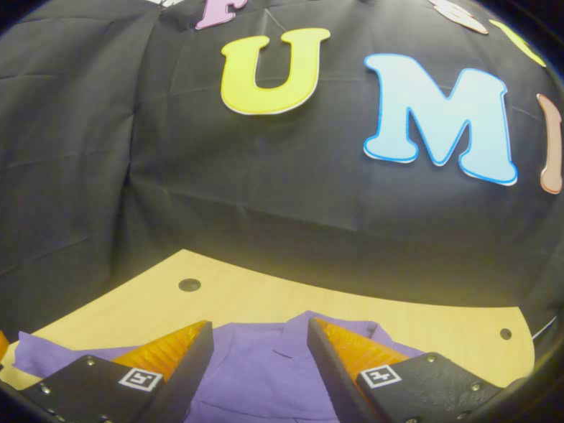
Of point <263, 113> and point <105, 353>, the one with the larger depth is point <263, 113>.
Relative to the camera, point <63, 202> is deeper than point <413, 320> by 137 mm.
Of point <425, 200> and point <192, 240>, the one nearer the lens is point <425, 200>.
